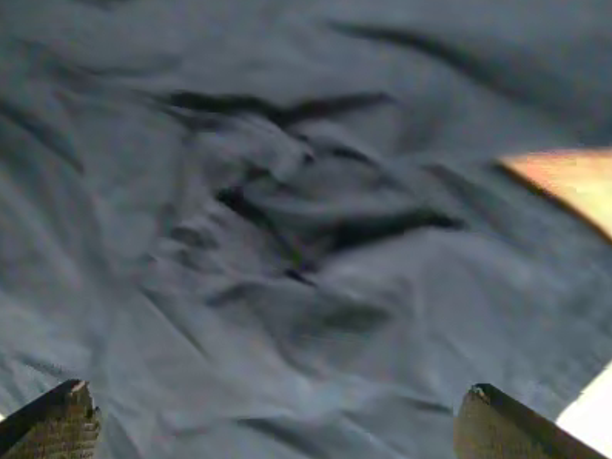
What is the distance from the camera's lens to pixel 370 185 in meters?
0.24

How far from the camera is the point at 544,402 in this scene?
0.25 metres

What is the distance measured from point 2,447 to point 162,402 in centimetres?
25.0

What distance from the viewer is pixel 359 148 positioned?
23.3 centimetres

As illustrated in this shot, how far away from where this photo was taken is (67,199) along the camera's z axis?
0.28 metres

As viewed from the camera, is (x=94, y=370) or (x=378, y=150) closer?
(x=378, y=150)

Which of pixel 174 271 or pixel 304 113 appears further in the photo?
pixel 174 271

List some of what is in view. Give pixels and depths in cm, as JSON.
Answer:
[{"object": "shorts", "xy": [250, 182], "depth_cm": 24.9}]

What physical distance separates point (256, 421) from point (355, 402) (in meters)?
0.06

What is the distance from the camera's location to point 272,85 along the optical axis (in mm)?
233

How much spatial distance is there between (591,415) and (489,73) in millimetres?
167

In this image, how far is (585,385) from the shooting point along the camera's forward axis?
9.46 inches

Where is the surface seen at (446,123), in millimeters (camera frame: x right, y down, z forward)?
(61, -46, 222)

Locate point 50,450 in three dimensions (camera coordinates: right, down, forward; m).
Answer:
(-0.040, 0.034, 0.075)

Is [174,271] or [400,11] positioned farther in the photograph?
[174,271]

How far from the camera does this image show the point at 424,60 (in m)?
0.22

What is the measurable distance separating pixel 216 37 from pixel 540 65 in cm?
14.2

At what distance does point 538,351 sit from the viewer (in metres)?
0.24
